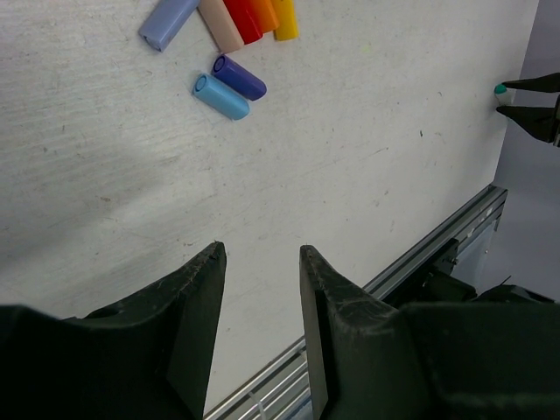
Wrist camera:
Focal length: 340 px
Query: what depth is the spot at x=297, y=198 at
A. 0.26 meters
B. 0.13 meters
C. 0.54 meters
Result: A
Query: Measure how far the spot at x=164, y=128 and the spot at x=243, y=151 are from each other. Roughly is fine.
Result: 0.05 meters
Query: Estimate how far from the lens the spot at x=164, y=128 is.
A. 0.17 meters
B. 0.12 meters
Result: A
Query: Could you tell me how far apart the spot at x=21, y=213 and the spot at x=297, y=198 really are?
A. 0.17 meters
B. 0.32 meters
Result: A
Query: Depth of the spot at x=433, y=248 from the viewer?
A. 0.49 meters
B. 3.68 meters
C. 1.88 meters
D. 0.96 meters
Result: A
